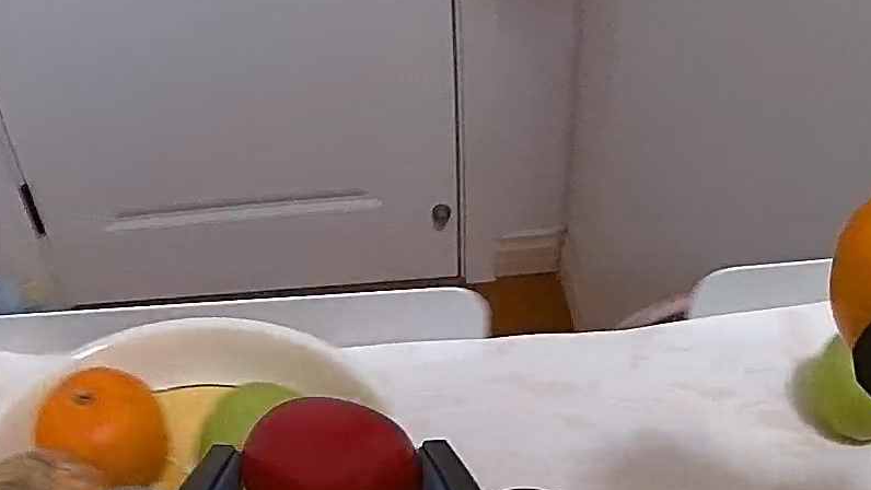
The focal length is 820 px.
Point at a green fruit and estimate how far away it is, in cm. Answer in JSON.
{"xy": [837, 398], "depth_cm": 30.7}
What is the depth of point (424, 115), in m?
1.287
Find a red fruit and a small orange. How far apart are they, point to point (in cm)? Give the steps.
Red fruit: at (333, 471), depth ≈ 13.9 cm
Small orange: at (102, 418), depth ≈ 31.5 cm
Gap in the image plane ≈ 9.5 cm
Depth gap = 31.5 − 13.9 = 17.6 cm
Distance = √(gap in the image plane² + depth gap²) = √(9.5² + 17.6²) = 20.0 cm
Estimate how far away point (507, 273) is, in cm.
151.1
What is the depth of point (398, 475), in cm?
14.1
